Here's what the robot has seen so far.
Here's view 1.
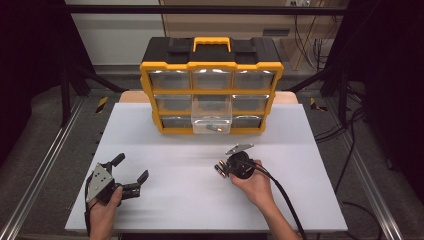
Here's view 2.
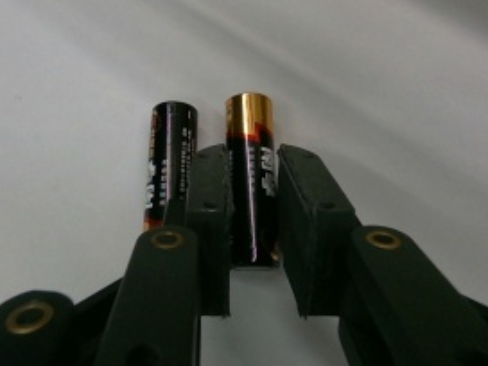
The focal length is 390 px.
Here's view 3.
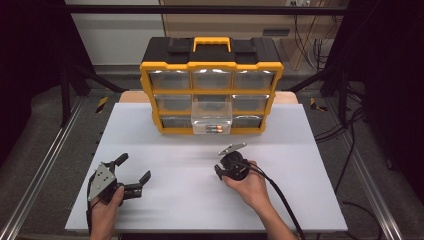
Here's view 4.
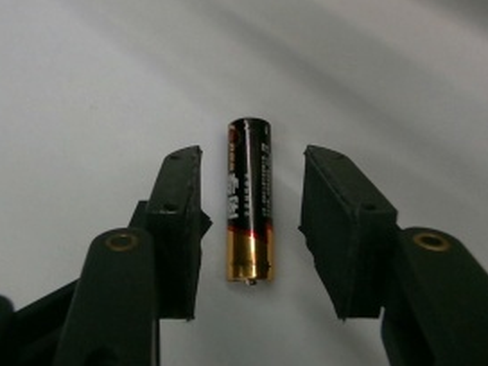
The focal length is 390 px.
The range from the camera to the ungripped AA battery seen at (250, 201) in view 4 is 5 in.
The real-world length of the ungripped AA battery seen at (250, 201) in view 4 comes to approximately 2 in.
